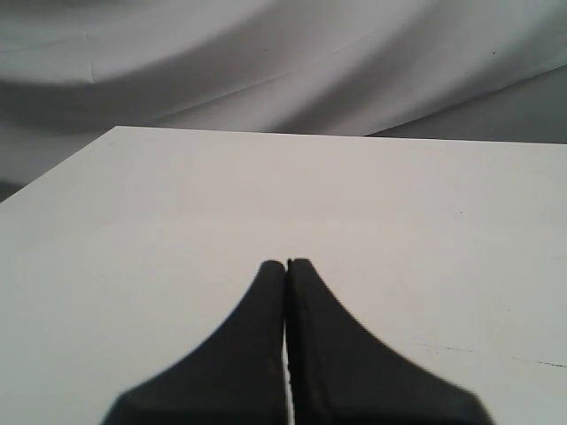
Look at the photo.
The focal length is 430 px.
Estimate the camera's range to pixel (445, 266).
A: 287 millimeters
B: 418 millimeters
B
Estimate the camera's range to pixel (392, 307).
A: 190 millimeters
B: 375 millimeters
B
Estimate the camera's range to pixel (324, 19).
A: 859 millimeters
B: 475 millimeters
A
Estimate the camera's range to pixel (114, 300).
A: 675 millimeters
B: 400 millimeters
B
